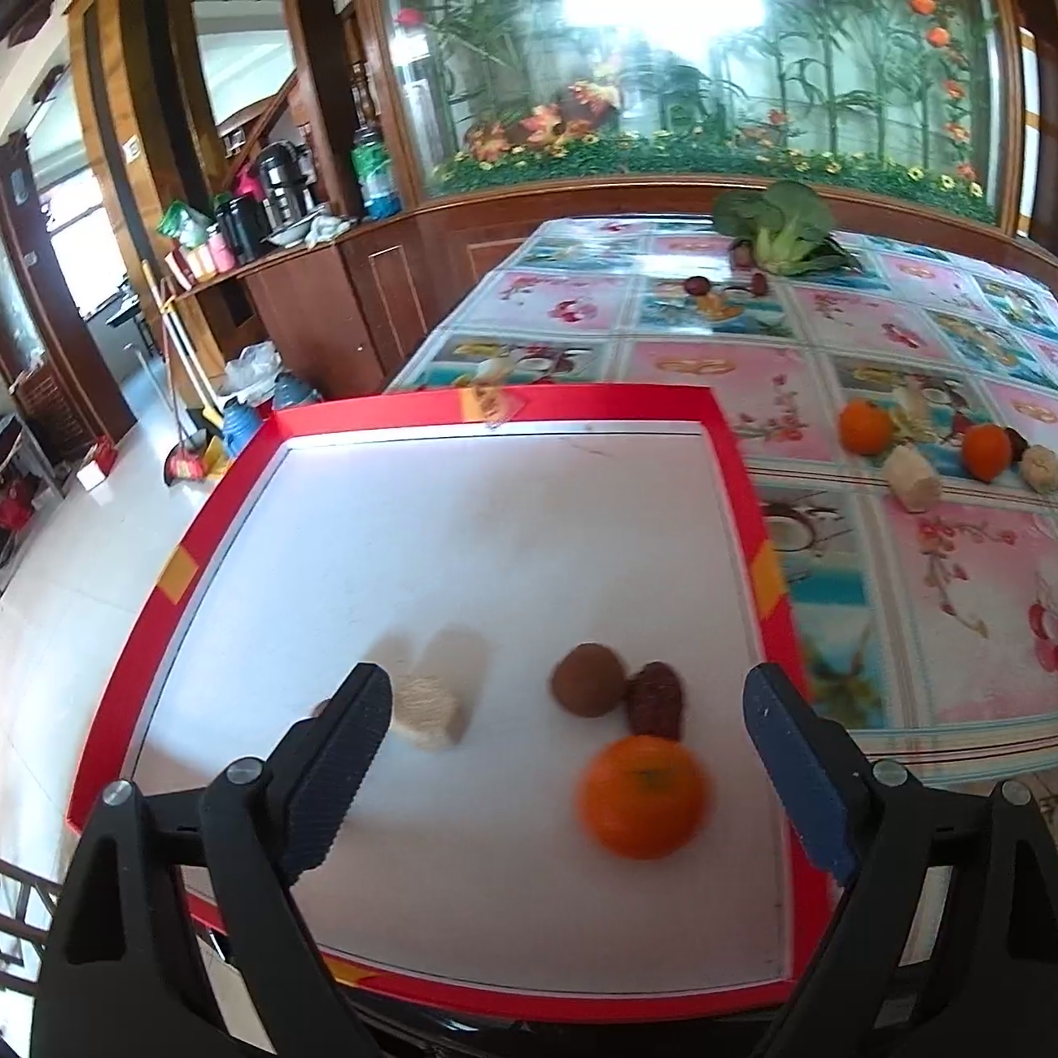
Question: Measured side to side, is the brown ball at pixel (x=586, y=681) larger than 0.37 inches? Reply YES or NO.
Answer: YES.

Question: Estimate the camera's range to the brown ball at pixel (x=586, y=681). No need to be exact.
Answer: 6 inches.

